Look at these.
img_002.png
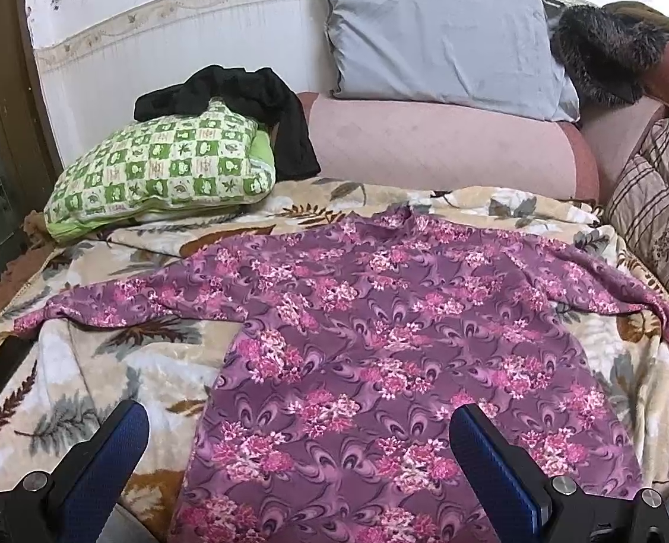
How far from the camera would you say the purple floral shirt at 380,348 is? 16.1 in
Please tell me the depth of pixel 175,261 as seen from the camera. 23.2 in
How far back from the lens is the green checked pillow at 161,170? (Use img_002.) 24.5 in
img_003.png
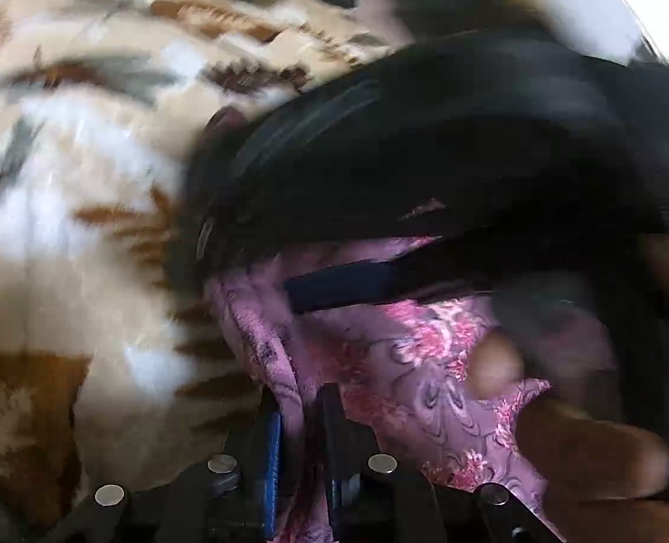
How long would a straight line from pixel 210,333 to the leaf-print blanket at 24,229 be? 4.3 in
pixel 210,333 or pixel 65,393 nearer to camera Pixel 65,393
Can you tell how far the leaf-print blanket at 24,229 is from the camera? 5.0 in
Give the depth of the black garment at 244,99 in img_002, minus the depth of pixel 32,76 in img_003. 22.3 in
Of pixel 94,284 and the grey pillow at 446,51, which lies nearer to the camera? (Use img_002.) Pixel 94,284
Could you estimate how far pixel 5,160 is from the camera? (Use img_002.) 33.2 in
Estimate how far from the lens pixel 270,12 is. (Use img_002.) 32.1 in
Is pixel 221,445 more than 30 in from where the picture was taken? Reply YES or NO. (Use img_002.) NO
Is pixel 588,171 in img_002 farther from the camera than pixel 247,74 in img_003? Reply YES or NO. YES
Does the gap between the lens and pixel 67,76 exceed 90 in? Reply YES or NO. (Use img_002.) NO
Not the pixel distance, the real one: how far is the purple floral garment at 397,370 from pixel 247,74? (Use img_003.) 11.8 in
